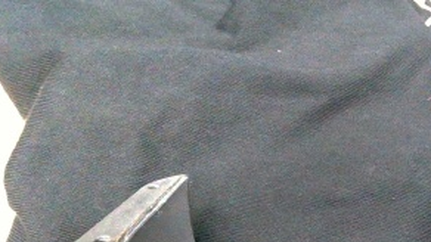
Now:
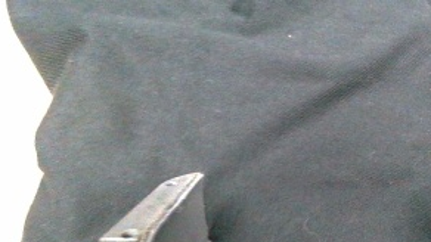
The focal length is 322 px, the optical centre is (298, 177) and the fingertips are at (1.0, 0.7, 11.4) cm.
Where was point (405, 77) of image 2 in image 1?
[401, 87]
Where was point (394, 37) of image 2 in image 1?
[387, 47]
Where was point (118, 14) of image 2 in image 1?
[97, 36]
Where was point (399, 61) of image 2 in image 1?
[394, 71]
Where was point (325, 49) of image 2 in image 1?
[317, 62]
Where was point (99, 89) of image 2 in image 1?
[75, 112]
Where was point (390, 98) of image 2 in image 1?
[387, 109]
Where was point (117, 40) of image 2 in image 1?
[94, 62]
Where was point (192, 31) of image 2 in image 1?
[176, 49]
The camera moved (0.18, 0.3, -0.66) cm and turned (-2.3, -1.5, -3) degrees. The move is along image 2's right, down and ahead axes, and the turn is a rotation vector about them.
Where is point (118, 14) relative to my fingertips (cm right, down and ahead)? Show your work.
Match in image 1: (97, 36)
Lens distortion: small
Corrected for the turn = (97, 36) rotated by (2.3, 1.5, 3) degrees = (113, 12)
Disparity in x = 113 − 118 = -5 px, too small to triangulate
Depth ≈ 13.9 cm
Right of the camera = (x − centre x) × depth ÷ focal length = (118 − 298) × 13.9 ÷ 322 = -7.8 cm
Down from the camera = (y − centre y) × depth ÷ focal length = (14 − 177) × 13.9 ÷ 322 = -7.0 cm
From the fingertips = (right, down, depth) − fingertips = (-7.8, -7.0, 13.9) − (1.0, 0.7, 11.4) = (-8.8, -7.7, 2.5) cm
Between the fingers? no
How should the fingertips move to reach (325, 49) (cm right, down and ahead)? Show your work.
Match in image 1: (317, 62)
Lens distortion: small
Corrected for the turn = (317, 62) rotated by (2.3, 1.5, 3) degrees = (332, 48)
Disparity in x = 332 − 325 = 7 px, too small to triangulate
Depth ≈ 13.8 cm
Right of the camera = (x − centre x) × depth ÷ focal length = (325 − 298) × 13.8 ÷ 322 = 1.2 cm
Down from the camera = (y − centre y) × depth ÷ focal length = (49 − 177) × 13.8 ÷ 322 = -5.5 cm
From the fingertips = (right, down, depth) − fingertips = (1.2, -5.5, 13.8) − (1.0, 0.7, 11.4) = (0.2, -6.2, 2.4) cm
Between the fingers? no
